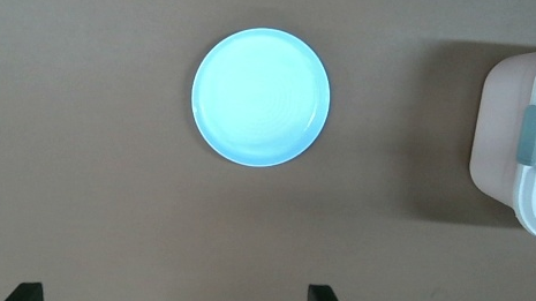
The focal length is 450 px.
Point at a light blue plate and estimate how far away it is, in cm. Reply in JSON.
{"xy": [262, 84], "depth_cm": 61.2}
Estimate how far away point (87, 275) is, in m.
0.655
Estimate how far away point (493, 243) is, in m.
0.651
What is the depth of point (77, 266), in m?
0.653
